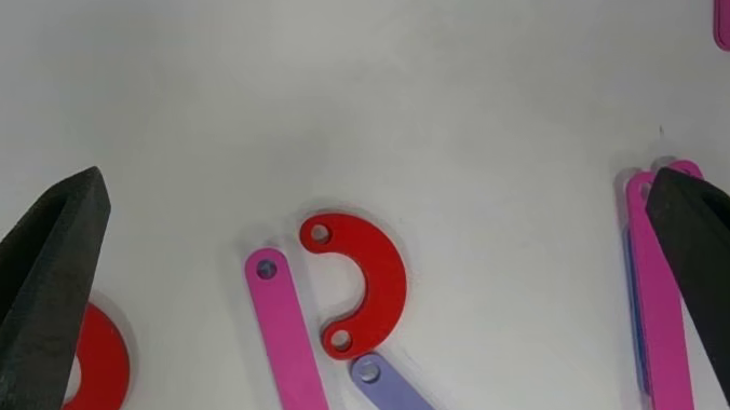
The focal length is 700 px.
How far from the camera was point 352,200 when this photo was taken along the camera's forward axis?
33.5 centimetres

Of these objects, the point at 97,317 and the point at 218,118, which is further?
the point at 218,118

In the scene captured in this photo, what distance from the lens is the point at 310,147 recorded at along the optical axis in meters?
0.334

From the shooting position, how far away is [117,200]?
1.043ft

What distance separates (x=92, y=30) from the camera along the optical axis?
324 mm

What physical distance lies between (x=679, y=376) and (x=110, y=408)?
0.269 meters

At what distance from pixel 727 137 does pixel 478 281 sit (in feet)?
0.495

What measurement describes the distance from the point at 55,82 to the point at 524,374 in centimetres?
26.3

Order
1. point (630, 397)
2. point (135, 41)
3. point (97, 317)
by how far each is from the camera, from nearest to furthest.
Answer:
point (97, 317)
point (135, 41)
point (630, 397)

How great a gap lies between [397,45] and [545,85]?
0.077 metres

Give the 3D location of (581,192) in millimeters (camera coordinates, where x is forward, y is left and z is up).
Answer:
(352, -107, 6)

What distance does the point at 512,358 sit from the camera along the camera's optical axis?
0.340 metres

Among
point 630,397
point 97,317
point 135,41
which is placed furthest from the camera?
point 630,397

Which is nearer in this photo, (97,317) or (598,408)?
(97,317)

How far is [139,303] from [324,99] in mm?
130

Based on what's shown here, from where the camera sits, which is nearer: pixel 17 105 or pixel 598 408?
pixel 17 105

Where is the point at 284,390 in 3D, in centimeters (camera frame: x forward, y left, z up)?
(31.1, 3.7, -8.4)

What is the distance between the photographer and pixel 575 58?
35.7cm

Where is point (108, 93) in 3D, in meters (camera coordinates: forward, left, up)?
(0.322, 0.121, 0.052)

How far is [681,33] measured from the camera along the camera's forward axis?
367mm

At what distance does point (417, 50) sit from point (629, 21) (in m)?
0.112

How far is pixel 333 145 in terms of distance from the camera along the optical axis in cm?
33.5

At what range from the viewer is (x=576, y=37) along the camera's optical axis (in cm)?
35.8
